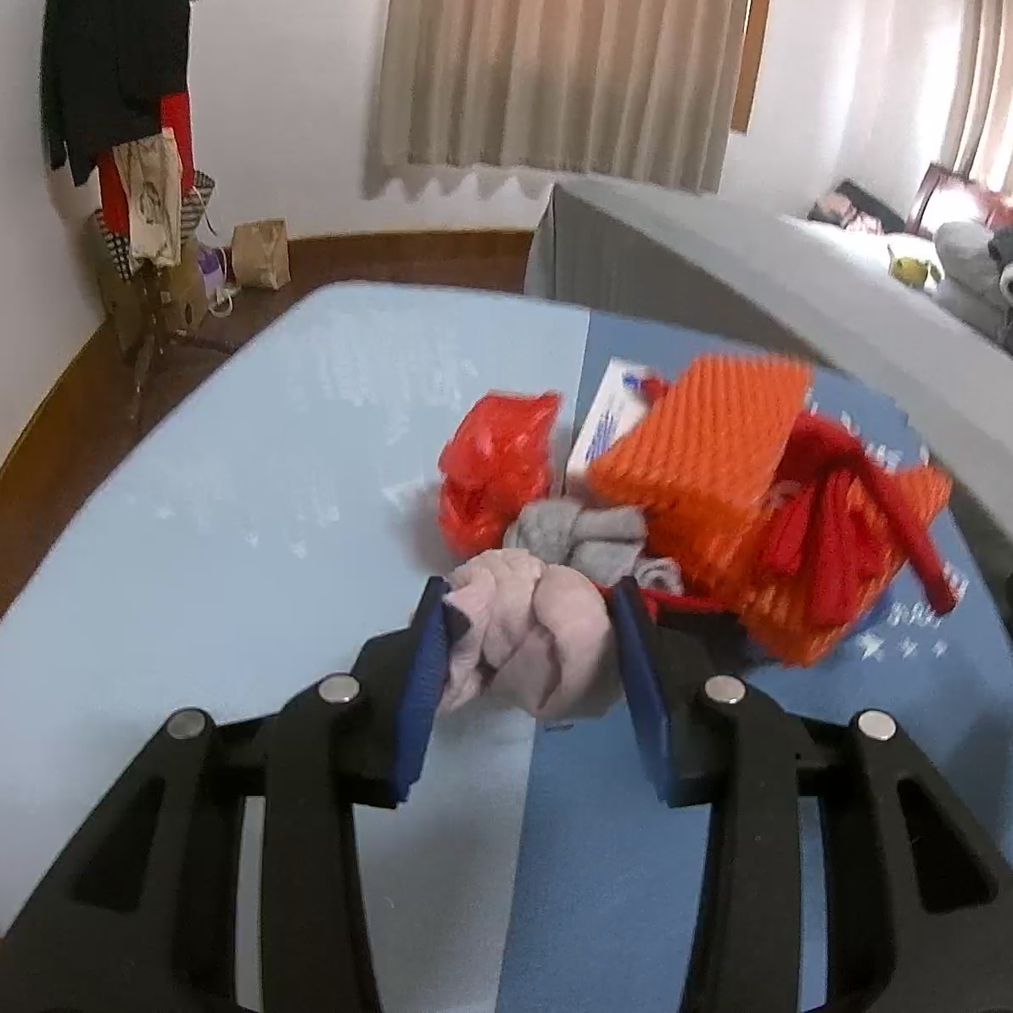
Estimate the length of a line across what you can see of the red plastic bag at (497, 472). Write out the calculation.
True size ~ 4.9 cm
Opposite edges: (437, 467), (554, 478)
Size in the image = sqrt((554 - 437)**2 + (478 - 467)**2) = 118 px
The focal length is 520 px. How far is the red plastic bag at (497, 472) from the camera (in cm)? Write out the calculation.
Depth = focal length * true size / size in the image = 520 * 4.9 / 118 = 21.6 cm
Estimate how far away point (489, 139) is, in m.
1.749
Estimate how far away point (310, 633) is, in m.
0.202
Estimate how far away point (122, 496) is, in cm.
23.9
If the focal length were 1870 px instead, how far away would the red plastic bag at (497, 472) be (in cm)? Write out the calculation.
Depth = focal length * true size / size in the image = 1870 * 4.9 / 118 = 77.7 cm
